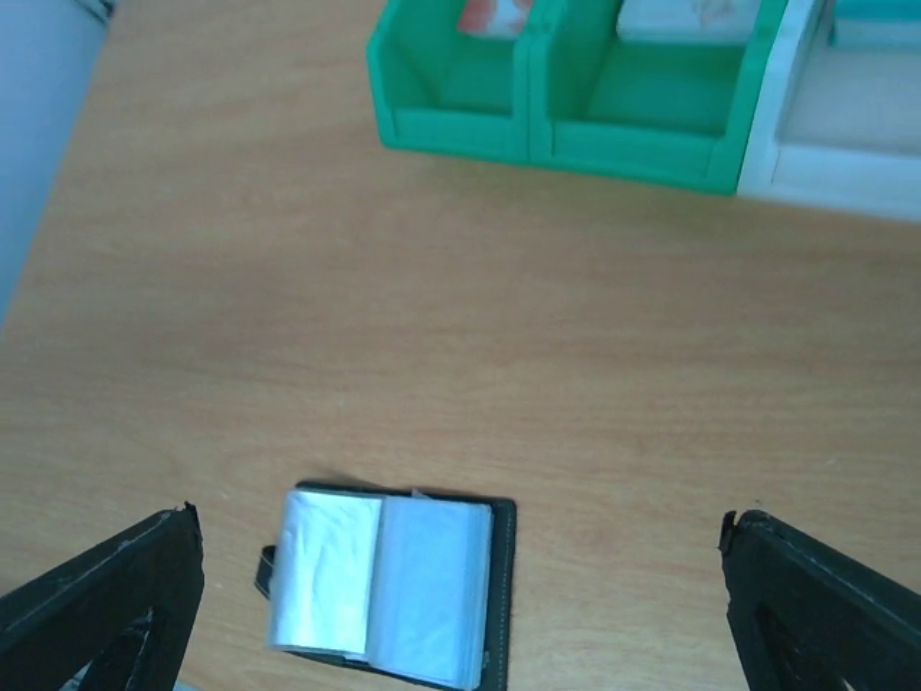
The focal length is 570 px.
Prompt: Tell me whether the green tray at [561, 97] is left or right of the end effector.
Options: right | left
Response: right

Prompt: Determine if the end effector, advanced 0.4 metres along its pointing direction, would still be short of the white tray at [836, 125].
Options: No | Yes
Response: No

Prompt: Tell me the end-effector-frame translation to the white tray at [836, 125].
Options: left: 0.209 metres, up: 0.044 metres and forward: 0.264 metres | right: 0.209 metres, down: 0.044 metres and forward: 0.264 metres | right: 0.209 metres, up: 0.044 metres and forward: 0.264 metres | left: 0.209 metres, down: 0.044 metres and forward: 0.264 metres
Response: right: 0.209 metres, up: 0.044 metres and forward: 0.264 metres

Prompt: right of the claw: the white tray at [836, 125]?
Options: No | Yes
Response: Yes

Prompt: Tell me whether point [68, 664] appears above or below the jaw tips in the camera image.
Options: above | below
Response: below

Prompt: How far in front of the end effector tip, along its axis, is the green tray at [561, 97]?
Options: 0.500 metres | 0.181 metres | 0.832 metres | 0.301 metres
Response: 0.301 metres

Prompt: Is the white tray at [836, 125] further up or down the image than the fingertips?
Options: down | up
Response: up

